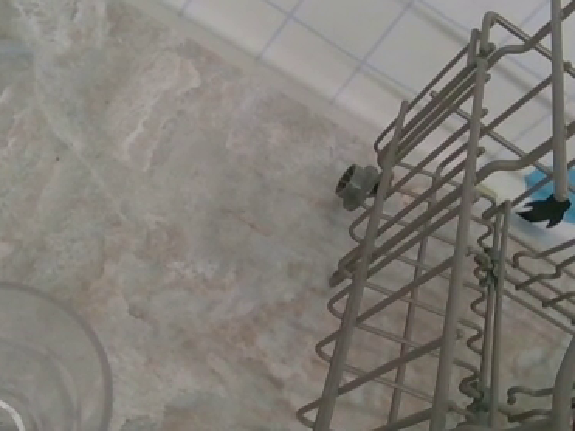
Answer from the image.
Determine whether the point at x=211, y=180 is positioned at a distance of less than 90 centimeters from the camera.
yes

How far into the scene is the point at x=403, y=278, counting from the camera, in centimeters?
About 44.8 centimeters.

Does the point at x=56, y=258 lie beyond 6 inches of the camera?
yes

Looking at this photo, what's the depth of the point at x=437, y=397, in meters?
Maybe 0.200 meters.

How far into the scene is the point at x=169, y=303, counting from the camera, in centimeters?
Approximately 35.1 centimeters.

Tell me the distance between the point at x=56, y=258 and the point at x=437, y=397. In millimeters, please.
Roughly 224 millimeters in a straight line.

